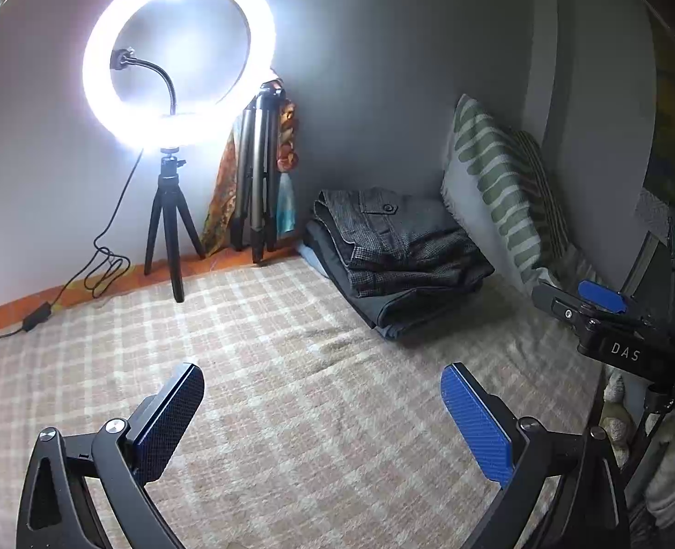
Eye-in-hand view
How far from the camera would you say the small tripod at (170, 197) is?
32.5cm.
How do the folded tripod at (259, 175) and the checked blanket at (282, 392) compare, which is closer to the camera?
That would be the checked blanket.
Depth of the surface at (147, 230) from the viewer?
Estimated at 36.6cm.
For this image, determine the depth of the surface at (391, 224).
About 43.7cm.
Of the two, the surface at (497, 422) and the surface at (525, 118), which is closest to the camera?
The surface at (497, 422) is closer.
